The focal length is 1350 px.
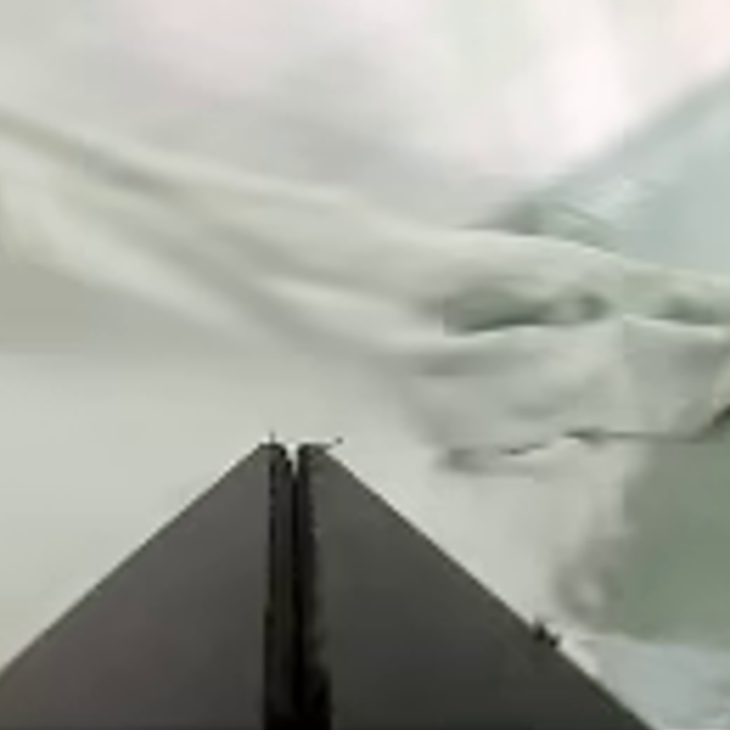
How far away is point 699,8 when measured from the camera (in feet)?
1.748

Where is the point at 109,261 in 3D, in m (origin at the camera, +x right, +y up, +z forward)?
(-0.075, 0.030, 0.392)

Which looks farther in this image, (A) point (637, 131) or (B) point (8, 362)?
(A) point (637, 131)

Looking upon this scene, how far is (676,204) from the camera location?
21.16 inches

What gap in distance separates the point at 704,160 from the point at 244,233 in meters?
0.219

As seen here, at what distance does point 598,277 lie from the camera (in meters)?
0.515

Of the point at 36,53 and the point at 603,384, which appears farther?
the point at 603,384

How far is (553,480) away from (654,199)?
117 millimetres

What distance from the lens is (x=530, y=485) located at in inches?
19.98

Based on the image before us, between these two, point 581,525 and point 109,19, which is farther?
point 581,525

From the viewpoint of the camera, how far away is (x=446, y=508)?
48.3cm

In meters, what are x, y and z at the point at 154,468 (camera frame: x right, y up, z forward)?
(-0.064, -0.032, 0.412)

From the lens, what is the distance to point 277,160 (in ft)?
1.387

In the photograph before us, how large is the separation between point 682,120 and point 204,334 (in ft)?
0.750

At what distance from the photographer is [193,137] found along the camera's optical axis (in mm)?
402

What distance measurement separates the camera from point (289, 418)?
17.30 inches

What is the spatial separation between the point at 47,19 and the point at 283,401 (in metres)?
0.143

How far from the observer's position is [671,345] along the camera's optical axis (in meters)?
0.541

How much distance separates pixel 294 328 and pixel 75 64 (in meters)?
0.113

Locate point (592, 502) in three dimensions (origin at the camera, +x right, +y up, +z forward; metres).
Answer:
(0.087, -0.053, 0.526)

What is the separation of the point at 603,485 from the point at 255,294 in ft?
0.581
